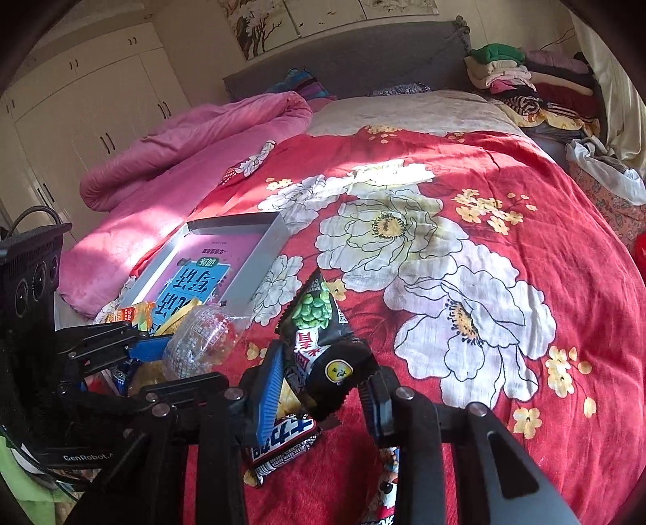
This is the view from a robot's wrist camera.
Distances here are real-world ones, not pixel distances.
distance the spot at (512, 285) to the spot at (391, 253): 0.120 metres.
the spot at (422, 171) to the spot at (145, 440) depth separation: 0.285 metres.
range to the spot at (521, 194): 0.234 metres.
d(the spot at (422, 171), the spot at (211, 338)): 0.364 metres.
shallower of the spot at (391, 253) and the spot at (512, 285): The spot at (512, 285).
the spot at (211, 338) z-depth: 0.141 metres.
